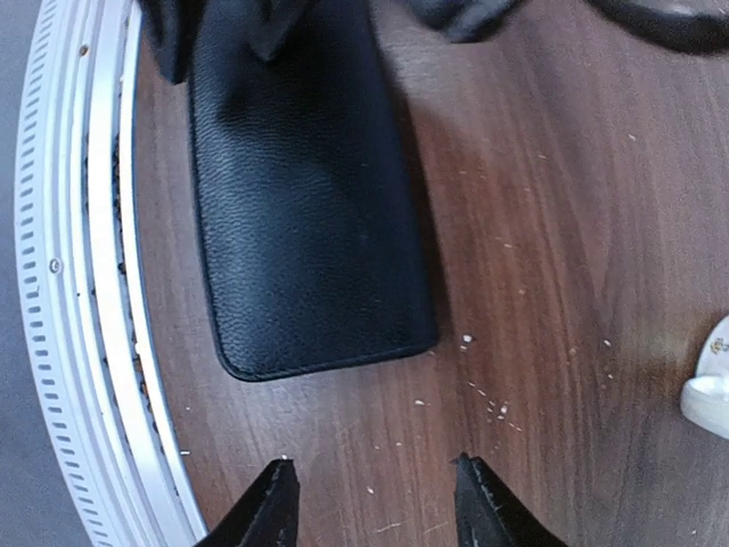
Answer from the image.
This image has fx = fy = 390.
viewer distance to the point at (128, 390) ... 212 mm
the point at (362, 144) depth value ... 171 mm
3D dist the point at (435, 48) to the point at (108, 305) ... 260 mm
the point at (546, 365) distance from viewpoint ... 201 mm
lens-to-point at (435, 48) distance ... 201 mm
